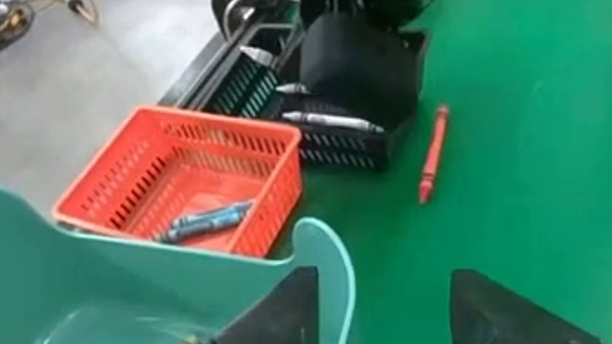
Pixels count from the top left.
depth of pixel (561, 13)
Report lengths in centimeters. Answer: 48.8 cm
Between pixel (132, 141) and pixel (61, 71), what's closest to the camera? Answer: pixel (132, 141)
What is the distance between the camera and pixel (547, 104), in centimeters? Answer: 42.7 cm
Tell me the distance from the camera to pixel (70, 28). Report lengths in centimeters. Answer: 257.8 cm
Estimate the true distance between pixel (547, 104) and pixel (61, 71). Report lengths in centimeters. Answer: 226.7 cm
Depth of pixel (345, 224) from the viewer, in centimeters? Answer: 41.0 cm
If you stretched a string from pixel (70, 28) straight to pixel (561, 13), how long would it be, in centimeters? Answer: 246.6 cm
